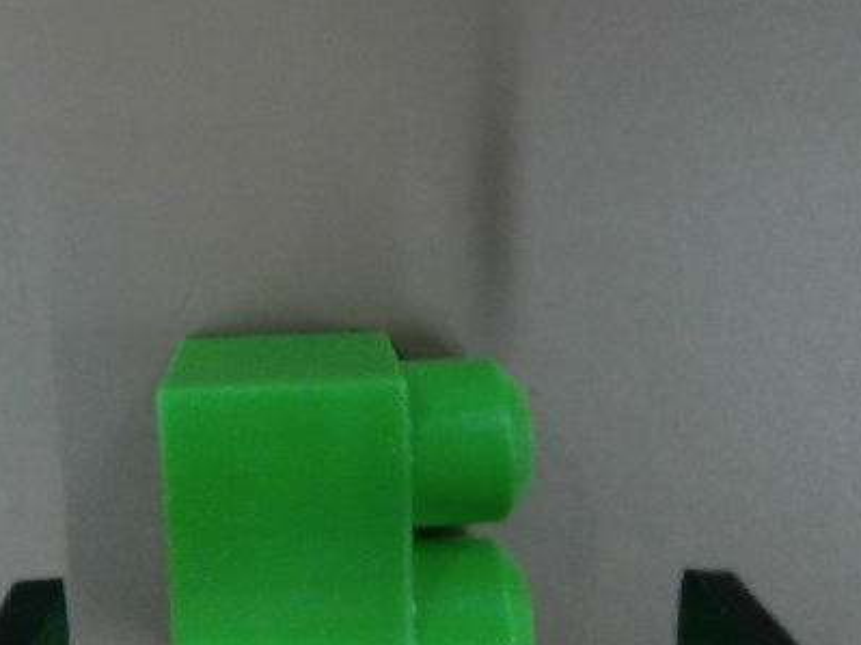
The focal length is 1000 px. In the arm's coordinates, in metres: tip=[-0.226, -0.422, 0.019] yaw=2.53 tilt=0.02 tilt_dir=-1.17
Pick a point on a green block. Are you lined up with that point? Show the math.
Green block: at (324, 620)
Going straight down, the gripper lands at: (369, 605)
Gap right in the picture ≈ -0.007 m
Gap up in the picture ≈ 0.001 m
Picture right, in the arm's axes = (cos(yaw), sin(yaw)) = (cos(2.53), sin(2.53)) = (-0.819, 0.574)
Picture up, in the arm's axes = (-sin(yaw), cos(yaw)) = (-0.574, -0.819)
Move = gap right × picture right + gap up × picture up = -0.007 × (-0.819, 0.574) + 0.001 × (-0.574, -0.819) = (0.005, -0.005) m
Target = tip + move = (-0.226, -0.422) + (0.005, -0.005) = (-0.221, -0.427) m
Distance to move = √(0.005² + (-0.005)²) = 0.007 m
Lined up (within 0.02 m)? 0.007 < 0.02, so yes
